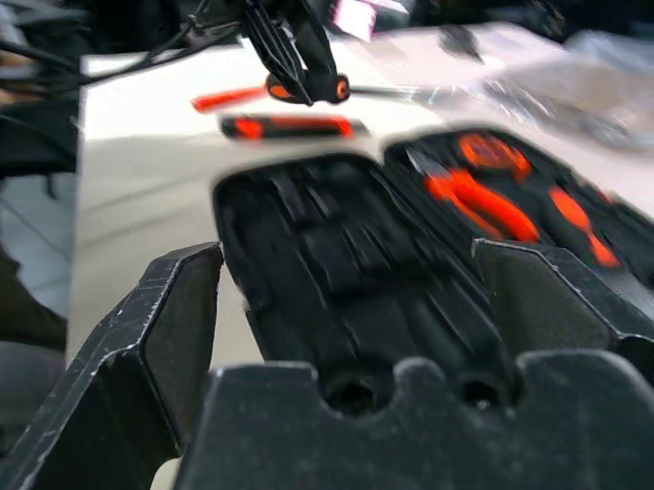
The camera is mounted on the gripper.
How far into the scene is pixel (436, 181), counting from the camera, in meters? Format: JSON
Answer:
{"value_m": 0.325}
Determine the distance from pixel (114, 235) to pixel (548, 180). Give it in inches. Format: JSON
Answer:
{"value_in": 13.7}
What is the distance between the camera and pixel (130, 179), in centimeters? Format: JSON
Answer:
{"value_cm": 35.6}
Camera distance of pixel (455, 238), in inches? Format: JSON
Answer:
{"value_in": 10.9}
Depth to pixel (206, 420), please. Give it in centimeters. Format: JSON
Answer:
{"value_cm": 4.4}
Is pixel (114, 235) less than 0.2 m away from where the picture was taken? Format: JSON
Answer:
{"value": false}
